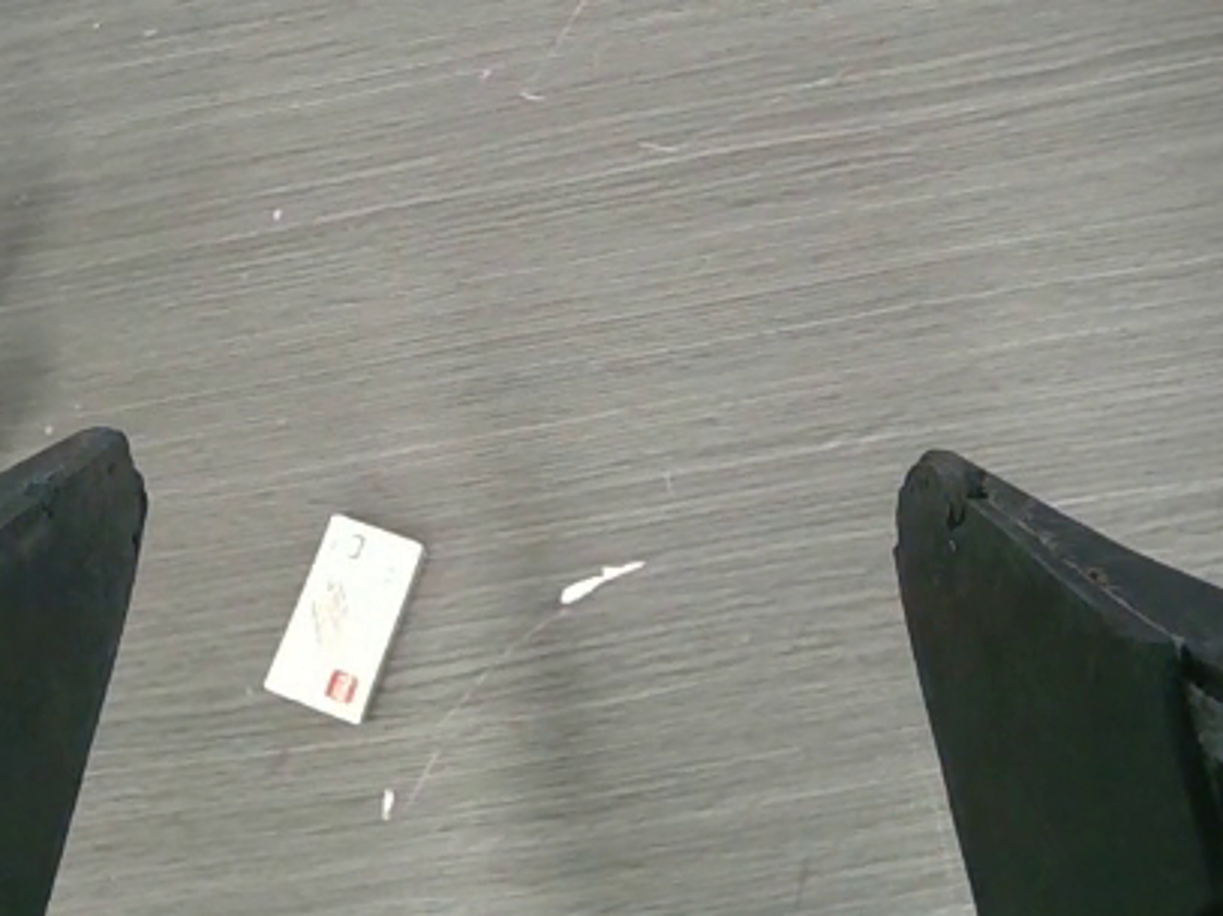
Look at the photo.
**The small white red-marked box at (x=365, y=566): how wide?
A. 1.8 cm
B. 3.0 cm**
B

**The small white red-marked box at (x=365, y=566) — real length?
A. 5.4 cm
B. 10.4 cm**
A

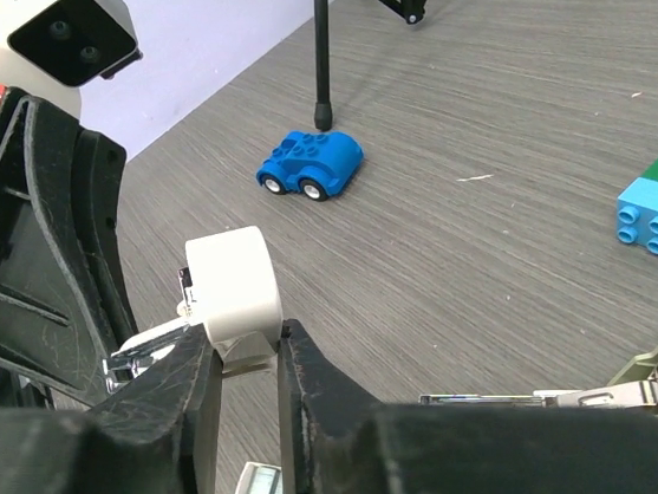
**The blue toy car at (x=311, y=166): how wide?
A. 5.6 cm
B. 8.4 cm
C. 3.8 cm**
A

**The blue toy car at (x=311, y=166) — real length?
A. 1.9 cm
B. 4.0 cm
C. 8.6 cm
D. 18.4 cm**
C

